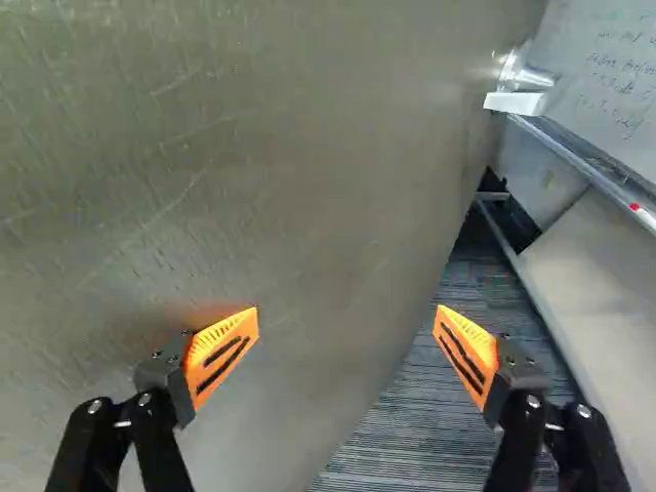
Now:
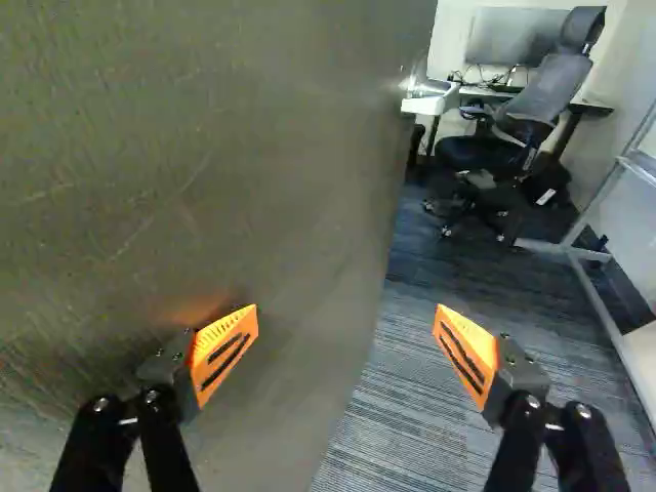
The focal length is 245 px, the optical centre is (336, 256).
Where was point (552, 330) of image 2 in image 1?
[466, 261]
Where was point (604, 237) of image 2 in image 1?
[504, 179]
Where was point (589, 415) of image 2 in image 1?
on the gripper
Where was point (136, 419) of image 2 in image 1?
on the gripper
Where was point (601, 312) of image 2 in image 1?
[500, 239]
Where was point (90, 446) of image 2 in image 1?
on the gripper
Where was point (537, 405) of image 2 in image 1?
on the gripper
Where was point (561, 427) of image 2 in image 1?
on the gripper
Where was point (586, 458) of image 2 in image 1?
on the gripper
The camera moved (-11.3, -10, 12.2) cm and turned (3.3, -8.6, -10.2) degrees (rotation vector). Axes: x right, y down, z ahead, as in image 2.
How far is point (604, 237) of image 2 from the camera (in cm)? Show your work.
Same point in image 1: (504, 179)
Lens distortion: too large to triangulate
Estimated depth: about 154.7 cm
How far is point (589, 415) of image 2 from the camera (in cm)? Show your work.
Same point in image 1: it moves with the camera, so can't triangulate
Estimated depth: about 9.5 cm
